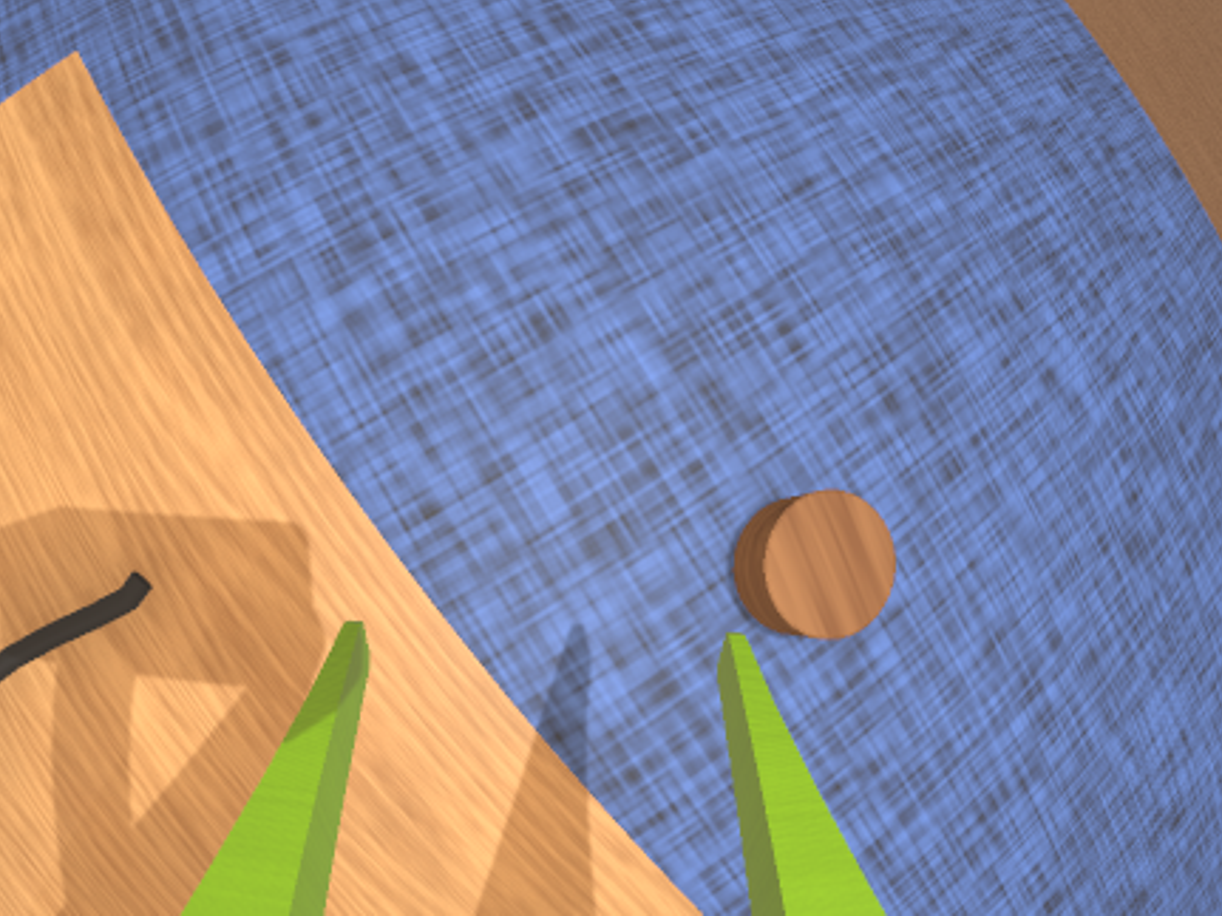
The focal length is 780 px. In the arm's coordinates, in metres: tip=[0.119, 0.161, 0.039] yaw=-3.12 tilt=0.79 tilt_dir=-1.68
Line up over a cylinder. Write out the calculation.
Cylinder: at (815, 565)
Going straight down, the gripper lands at: (507, 620)
Gap right in the picture ~ 0.076 m
Gap up in the picture ~ 0.015 m
Picture right, in the arm's axes = (cos(yaw), sin(yaw)) = (cos(-3.12), sin(-3.12)) = (-1.000, -0.022)
Picture up, in the arm's axes = (-sin(yaw), cos(yaw)) = (0.022, -1.000)
Move = gap right * picture right + gap up * picture up = 0.076 * (-1.000, -0.022) + 0.015 * (0.022, -1.000) = (-0.076, -0.017) m
Goal = tip + move = (0.119, 0.161) + (-0.076, -0.017) = (0.043, 0.144) m
Distance to move = sqrt((-0.076)**2 + (-0.017)**2) = 0.078 m
Lined up before moving (within 0.02 m)? 0.078 >= 0.02, so no
